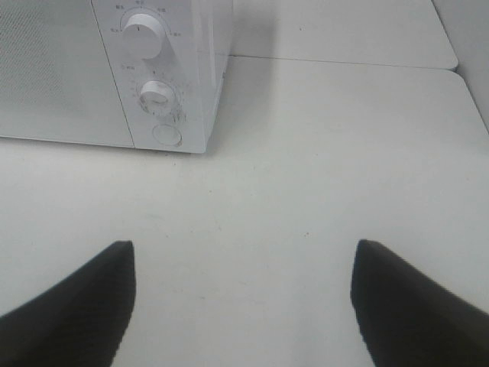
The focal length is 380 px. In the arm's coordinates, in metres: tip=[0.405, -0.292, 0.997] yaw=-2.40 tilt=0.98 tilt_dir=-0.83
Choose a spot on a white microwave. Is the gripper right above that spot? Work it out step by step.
White microwave: at (114, 73)
Going straight down, the gripper lands: below the picture
Offset right in the picture: about -0.128 m
Offset up in the picture: about 0.273 m
Picture right, in the arm's axes = (cos(yaw), sin(yaw)) = (cos(-2.40), sin(-2.40)) = (-0.737, -0.675)
Picture up, in the arm's axes = (-sin(yaw), cos(yaw)) = (0.675, -0.737)
Move = offset right * picture right + offset up * picture up = -0.128 * (-0.737, -0.675) + 0.273 * (0.675, -0.737) = (0.279, -0.115) m
Goal = tip + move = (0.405, -0.292) + (0.279, -0.115) = (0.684, -0.407) m
Length of the move = sqrt(0.279^2 + (-0.115)^2) = 0.302 m
Lined up (within 0.02 m)? 0.302 >= 0.02, so no
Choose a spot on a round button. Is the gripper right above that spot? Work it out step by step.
Round button: at (143, 34)
Going straight down, the gripper lands: below the picture
Offset right in the picture: about -0.086 m
Offset up in the picture: about 0.256 m
Picture right, in the arm's axes = (cos(yaw), sin(yaw)) = (cos(-2.40), sin(-2.40)) = (-0.737, -0.675)
Picture up, in the arm's axes = (-sin(yaw), cos(yaw)) = (0.675, -0.737)
Move = offset right * picture right + offset up * picture up = -0.086 * (-0.737, -0.675) + 0.256 * (0.675, -0.737) = (0.236, -0.131) m
Goal = tip + move = (0.405, -0.292) + (0.236, -0.131) = (0.641, -0.423) m
Length of the move = sqrt(0.236^2 + (-0.131)^2) = 0.270 m
Lined up (within 0.02 m)? 0.270 >= 0.02, so no
